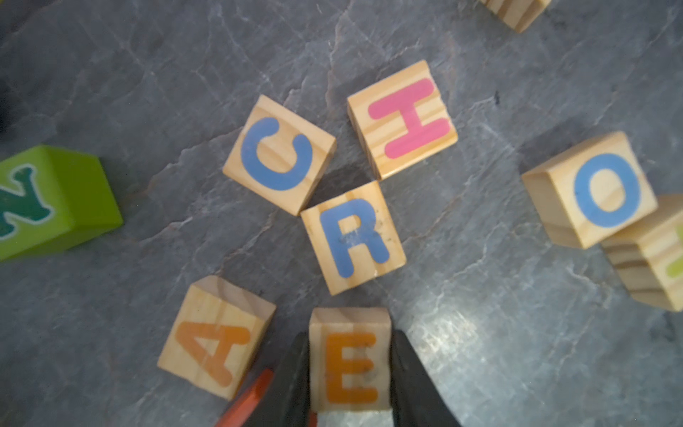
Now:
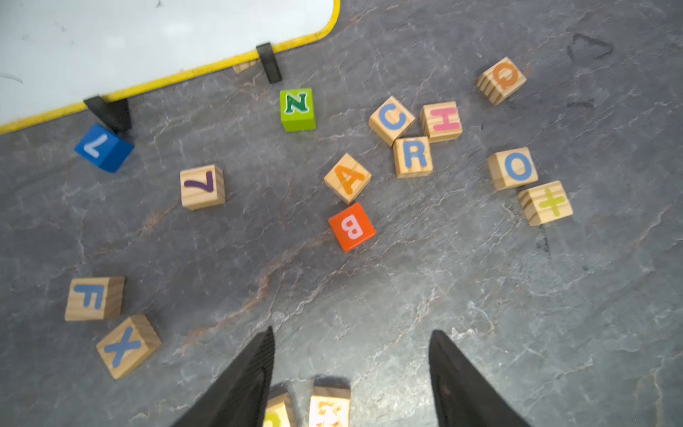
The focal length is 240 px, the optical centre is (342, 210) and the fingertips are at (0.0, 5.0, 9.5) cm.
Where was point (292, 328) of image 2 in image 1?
out of view
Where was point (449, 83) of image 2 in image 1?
[400, 7]
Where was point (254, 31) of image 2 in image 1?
out of view
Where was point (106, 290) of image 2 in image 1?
out of view
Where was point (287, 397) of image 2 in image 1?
out of view
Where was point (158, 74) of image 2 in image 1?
out of view
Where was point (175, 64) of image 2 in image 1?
out of view
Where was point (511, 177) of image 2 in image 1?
[593, 223]
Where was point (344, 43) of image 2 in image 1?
out of view
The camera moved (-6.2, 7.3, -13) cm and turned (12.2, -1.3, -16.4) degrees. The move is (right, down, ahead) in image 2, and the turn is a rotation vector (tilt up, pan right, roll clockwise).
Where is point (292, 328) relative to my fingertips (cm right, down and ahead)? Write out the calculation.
Match in image 1: out of view, so can't triangulate
Depth ≈ 19.5 cm
Right of the camera ≈ -4.1 cm
Down from the camera ≈ 9.0 cm
Offset = (right, down, depth) - fingertips = (-4.1, 9.0, 19.5) - (0.0, 5.0, 9.5) = (-4.1, 4.0, 10.0) cm
Between the fingers? no
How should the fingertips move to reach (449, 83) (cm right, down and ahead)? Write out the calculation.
Match in image 1: (400, 7)
Lens distortion: small, but non-square pixels can throw off triangulation
Depth ≈ 23.9 cm
Right of the camera ≈ 10.7 cm
Down from the camera ≈ -11.9 cm
Offset = (right, down, depth) - fingertips = (10.7, -11.9, 23.9) - (0.0, 5.0, 9.5) = (10.7, -16.9, 14.4) cm
Between the fingers? no
